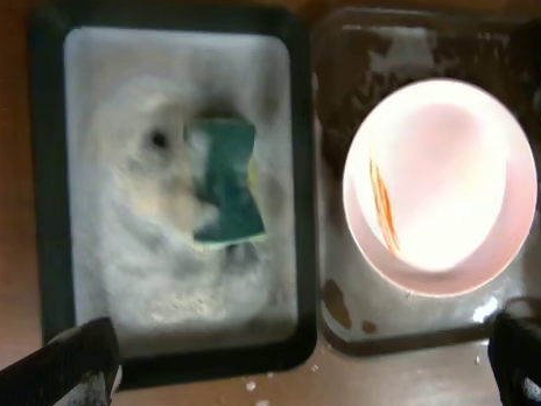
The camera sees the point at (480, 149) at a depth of 33.8 cm.
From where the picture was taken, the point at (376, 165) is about 32.6 cm away.
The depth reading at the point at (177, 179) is 30.7 cm.
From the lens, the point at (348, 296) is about 32.6 cm away.
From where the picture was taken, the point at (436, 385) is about 33.9 cm away.
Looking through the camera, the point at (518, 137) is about 32.5 cm away.
